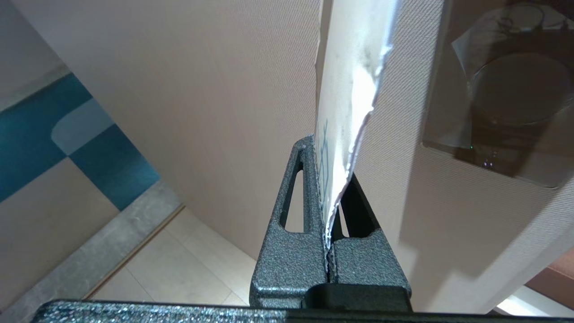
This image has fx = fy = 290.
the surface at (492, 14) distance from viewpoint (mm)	106
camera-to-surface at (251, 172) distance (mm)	429
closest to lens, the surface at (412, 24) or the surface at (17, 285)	surface at (412, 24)
